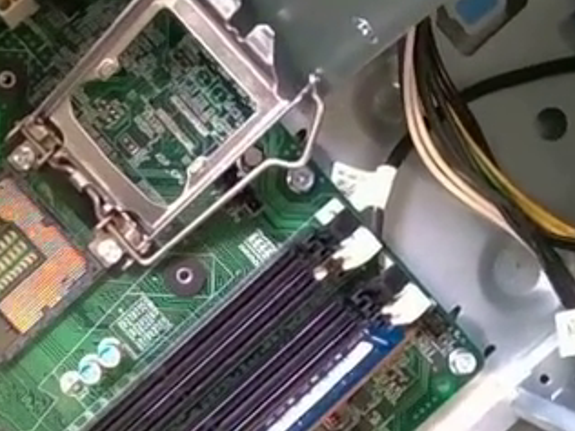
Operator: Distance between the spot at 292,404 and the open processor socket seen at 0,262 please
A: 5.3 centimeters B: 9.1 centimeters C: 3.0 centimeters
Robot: B
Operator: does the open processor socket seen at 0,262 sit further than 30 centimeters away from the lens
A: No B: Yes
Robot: A
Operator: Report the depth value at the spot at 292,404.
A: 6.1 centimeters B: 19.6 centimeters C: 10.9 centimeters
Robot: B
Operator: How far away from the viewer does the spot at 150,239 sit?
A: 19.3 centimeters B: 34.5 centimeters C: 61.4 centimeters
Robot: A
